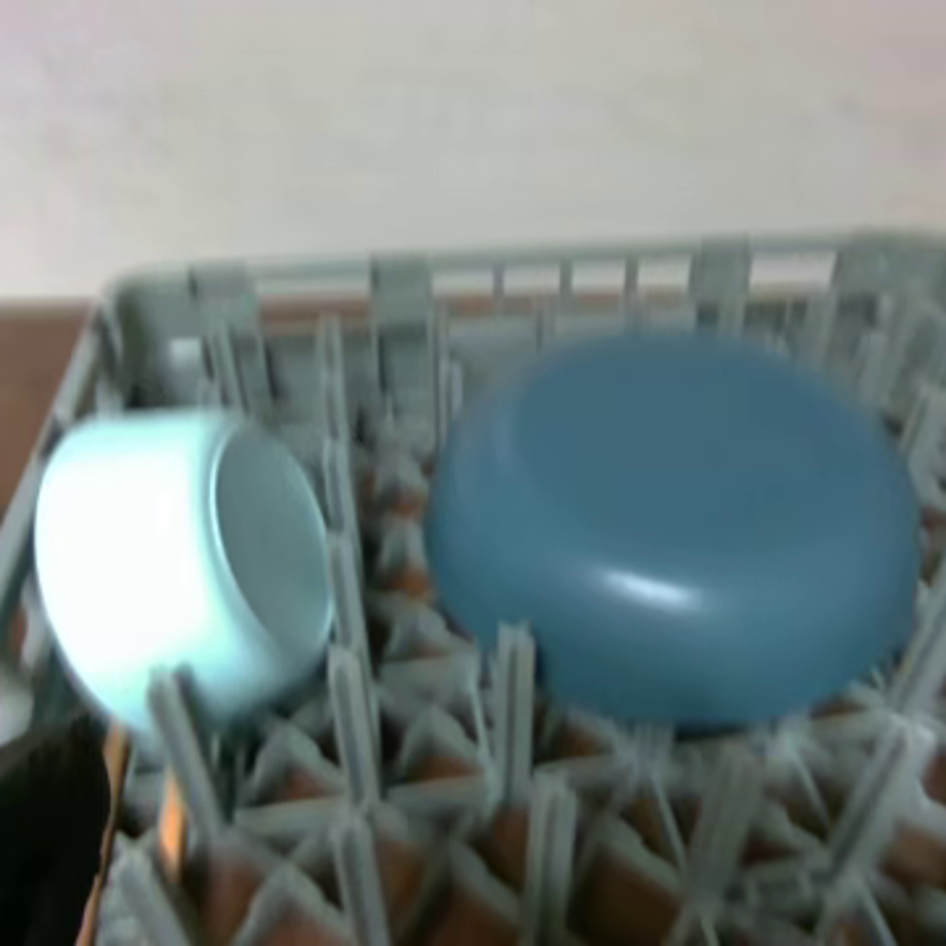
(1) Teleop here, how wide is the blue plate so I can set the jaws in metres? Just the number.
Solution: 0.176
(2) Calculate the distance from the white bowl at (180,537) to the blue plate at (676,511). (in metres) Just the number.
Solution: 0.158
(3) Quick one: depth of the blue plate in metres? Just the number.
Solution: 0.288
